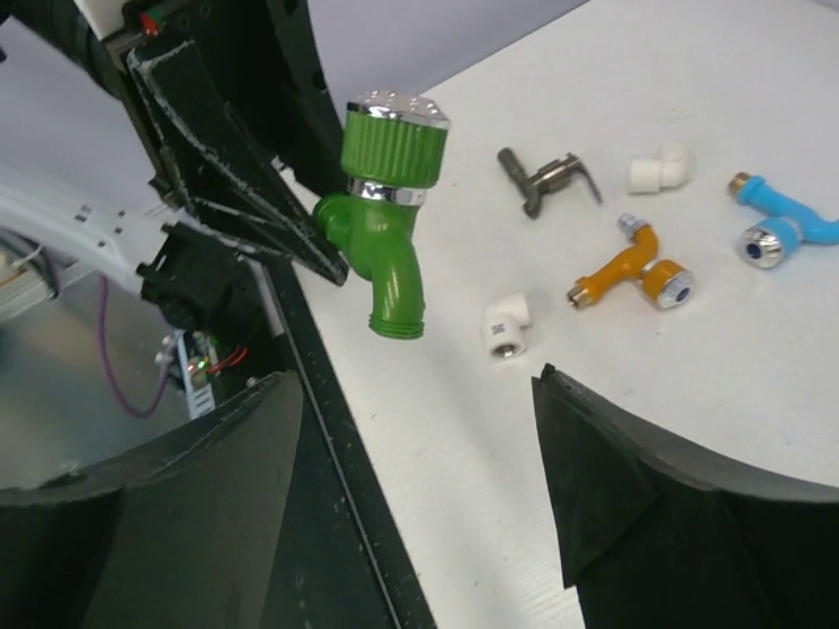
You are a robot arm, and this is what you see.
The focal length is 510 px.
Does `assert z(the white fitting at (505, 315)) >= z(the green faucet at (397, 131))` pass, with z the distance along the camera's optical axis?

yes

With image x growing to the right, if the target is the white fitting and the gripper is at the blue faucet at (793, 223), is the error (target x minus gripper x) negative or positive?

negative

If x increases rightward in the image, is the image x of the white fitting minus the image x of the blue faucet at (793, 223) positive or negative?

negative

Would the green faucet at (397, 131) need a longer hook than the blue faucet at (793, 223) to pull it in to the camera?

no

